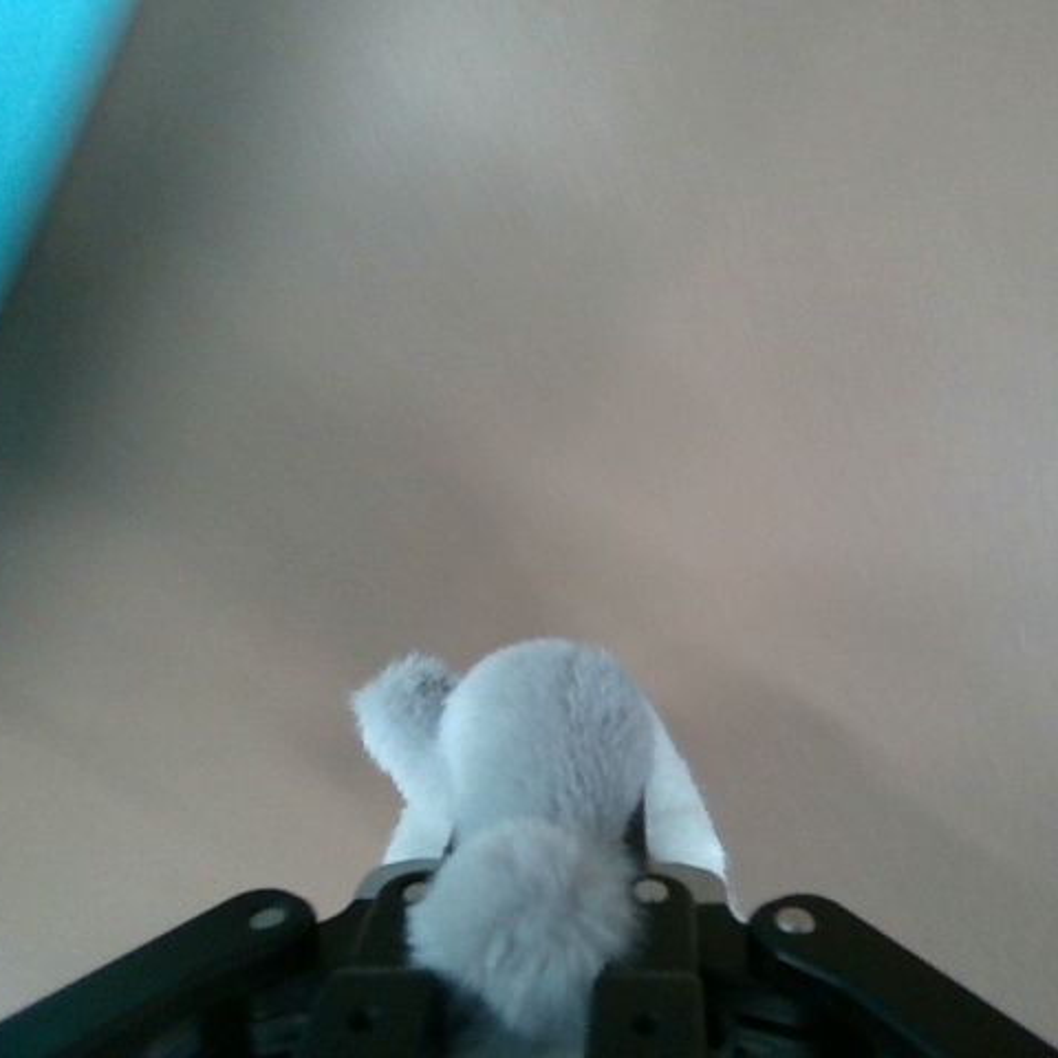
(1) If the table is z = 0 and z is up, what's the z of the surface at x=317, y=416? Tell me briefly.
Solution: Relative to the table, the height of the surface at x=317, y=416 is 0.0 centimeters.
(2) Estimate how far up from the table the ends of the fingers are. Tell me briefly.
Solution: The tool tip's height over the table is 8.6 centimeters.
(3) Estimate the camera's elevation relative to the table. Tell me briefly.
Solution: The camera is 23.1 centimeters above the table.
